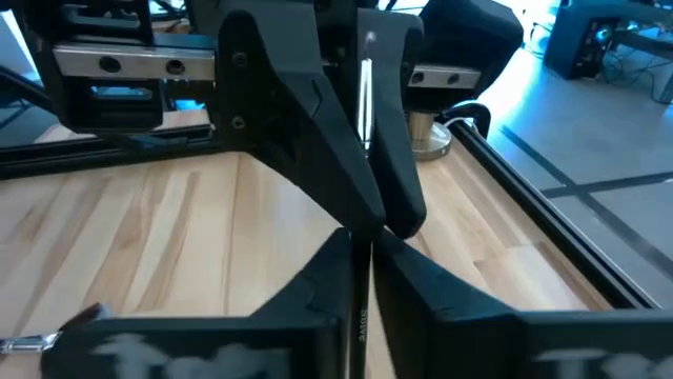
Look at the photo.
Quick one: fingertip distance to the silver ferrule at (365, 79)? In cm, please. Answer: Estimated at 5.3 centimeters.
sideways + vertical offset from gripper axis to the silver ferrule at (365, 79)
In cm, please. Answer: Move 0.1 centimeters left and 4.9 centimeters up.
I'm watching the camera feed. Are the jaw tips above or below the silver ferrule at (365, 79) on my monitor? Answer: In the picture, the jaw tips are below the silver ferrule at (365, 79).
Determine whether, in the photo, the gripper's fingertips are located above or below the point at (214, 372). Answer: The gripper's fingertips appear above the point at (214, 372) in the photo.
